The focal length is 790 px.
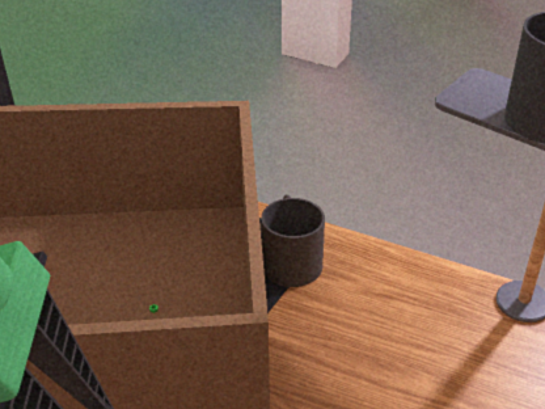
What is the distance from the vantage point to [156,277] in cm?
103.2

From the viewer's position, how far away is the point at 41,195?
111.2cm

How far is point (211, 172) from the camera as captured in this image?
1104 millimetres

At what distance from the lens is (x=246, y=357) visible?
0.767 m

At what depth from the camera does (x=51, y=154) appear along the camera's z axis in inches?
42.17

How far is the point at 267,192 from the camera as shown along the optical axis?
91.08 inches

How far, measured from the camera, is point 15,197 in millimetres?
1110

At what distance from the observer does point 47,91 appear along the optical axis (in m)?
2.754

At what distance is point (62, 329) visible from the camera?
1.605 ft

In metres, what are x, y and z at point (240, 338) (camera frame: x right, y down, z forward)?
(-0.030, 0.128, 0.750)

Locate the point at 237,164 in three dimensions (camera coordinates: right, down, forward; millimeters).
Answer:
(-46, -54, 1099)

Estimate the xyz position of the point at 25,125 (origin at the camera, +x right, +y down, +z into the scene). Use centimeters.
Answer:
(-30.9, -9.9, 104.2)
